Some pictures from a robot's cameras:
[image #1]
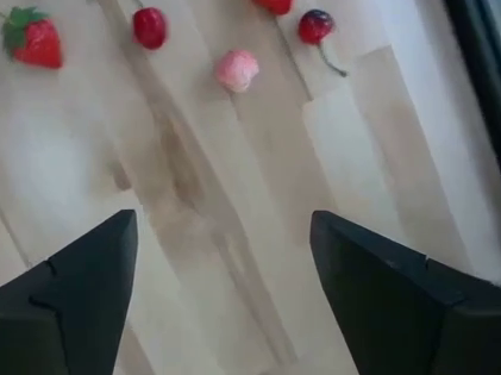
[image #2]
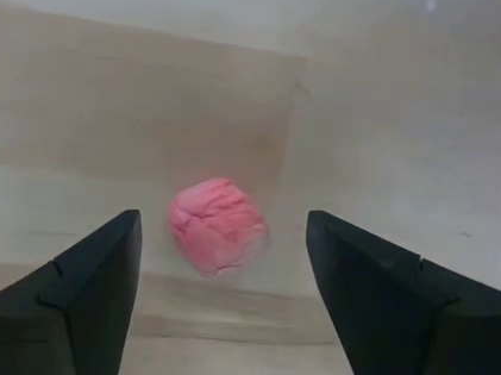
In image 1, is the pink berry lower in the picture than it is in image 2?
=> No
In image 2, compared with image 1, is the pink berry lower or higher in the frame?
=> Lower
